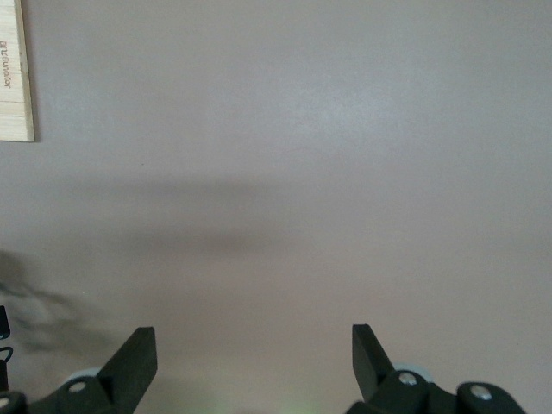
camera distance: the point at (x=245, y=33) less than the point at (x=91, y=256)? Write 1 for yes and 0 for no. 1
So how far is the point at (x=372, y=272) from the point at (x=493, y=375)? Estimated: 32.9 cm.
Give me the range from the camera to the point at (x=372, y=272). Its depth is about 61.0 cm.
